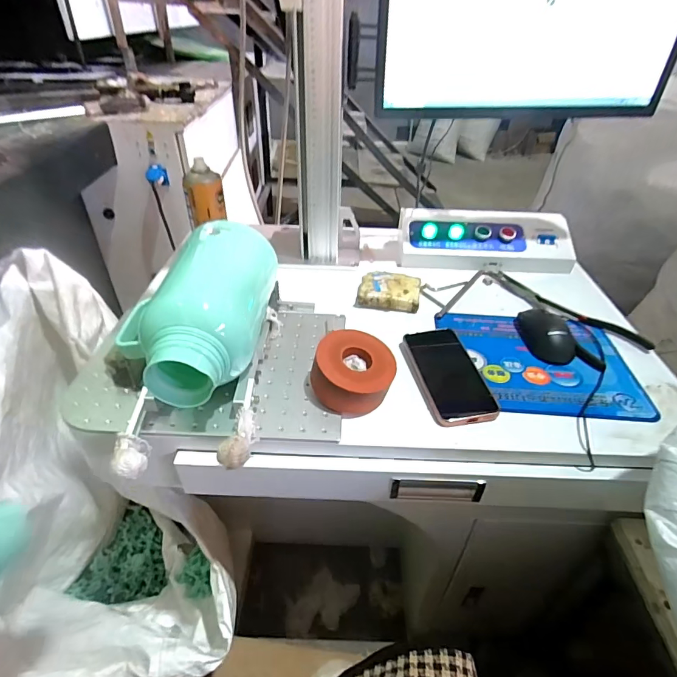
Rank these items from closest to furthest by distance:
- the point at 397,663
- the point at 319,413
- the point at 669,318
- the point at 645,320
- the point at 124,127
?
the point at 397,663, the point at 319,413, the point at 669,318, the point at 645,320, the point at 124,127

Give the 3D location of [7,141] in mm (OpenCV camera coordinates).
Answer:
(-767, -457, 992)

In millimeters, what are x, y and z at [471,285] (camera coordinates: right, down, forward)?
(231, -91, 741)

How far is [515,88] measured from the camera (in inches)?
44.60

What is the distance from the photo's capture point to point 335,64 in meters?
0.608

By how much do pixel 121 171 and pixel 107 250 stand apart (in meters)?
0.265

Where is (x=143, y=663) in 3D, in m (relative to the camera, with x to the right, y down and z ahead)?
(-0.258, 0.431, 0.566)

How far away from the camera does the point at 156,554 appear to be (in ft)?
2.975

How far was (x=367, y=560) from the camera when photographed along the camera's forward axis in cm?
101.0

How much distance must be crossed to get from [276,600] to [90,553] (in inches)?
15.94

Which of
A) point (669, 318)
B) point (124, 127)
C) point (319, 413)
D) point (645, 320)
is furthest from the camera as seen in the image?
point (124, 127)

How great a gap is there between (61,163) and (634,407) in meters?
1.275

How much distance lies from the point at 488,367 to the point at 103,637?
65.4 centimetres

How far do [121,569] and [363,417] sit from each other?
68.5cm

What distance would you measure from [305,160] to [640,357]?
0.581m

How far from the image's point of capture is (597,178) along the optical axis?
40.33 inches

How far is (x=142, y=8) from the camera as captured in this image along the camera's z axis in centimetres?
189.3

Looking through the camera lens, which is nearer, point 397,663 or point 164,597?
point 397,663

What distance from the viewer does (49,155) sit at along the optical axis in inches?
39.83

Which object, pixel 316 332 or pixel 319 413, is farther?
pixel 316 332

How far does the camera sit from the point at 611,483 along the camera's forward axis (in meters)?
0.481

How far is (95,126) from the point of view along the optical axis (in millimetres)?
1129
